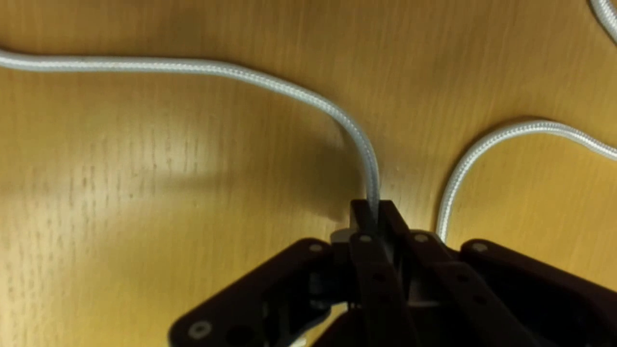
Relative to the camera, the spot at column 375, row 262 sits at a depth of 11 centimeters.
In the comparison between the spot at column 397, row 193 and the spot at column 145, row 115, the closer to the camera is the spot at column 145, row 115.
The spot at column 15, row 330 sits 17 centimeters from the camera.
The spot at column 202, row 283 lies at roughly 18 centimeters from the camera.
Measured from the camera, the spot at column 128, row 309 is 18 centimeters away.
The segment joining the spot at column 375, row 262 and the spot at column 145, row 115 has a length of 12 centimeters.
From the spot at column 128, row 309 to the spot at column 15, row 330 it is 5 centimeters.
